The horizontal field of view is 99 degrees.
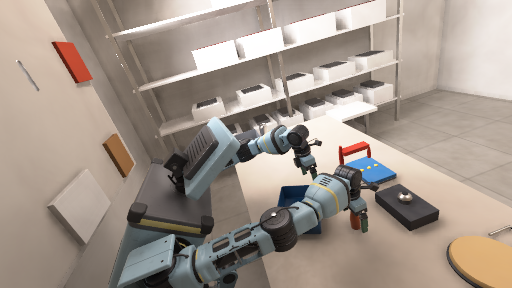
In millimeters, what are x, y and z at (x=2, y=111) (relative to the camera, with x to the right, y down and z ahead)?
(-895, -115, 779)

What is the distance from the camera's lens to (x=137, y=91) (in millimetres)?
2164

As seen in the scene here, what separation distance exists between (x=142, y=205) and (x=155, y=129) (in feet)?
6.186

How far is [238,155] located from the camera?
1.056m

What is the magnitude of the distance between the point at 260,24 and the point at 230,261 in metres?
2.666

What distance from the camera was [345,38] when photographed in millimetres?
2997

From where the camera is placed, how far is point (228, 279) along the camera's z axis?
3.722ft

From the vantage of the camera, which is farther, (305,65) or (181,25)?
(305,65)

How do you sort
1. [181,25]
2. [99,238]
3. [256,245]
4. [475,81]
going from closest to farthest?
1. [256,245]
2. [99,238]
3. [181,25]
4. [475,81]

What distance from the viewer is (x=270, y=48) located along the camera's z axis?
227.8 cm

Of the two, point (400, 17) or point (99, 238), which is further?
point (400, 17)

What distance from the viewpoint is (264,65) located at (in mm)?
2895

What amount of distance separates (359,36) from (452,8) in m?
1.364

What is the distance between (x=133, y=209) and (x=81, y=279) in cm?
122.5

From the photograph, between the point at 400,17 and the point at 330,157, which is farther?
the point at 400,17

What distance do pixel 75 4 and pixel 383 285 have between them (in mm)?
3302

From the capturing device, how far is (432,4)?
3.088 m

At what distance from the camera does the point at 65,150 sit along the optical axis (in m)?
1.010

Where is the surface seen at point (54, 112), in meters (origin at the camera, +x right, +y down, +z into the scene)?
(-0.931, -0.146, 1.020)

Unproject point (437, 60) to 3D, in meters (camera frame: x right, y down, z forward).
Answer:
(2.836, -1.305, 3.448)

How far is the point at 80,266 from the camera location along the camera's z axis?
137.3 cm

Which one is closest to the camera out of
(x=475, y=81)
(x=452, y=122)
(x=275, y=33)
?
(x=275, y=33)

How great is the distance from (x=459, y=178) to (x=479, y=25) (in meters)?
2.343
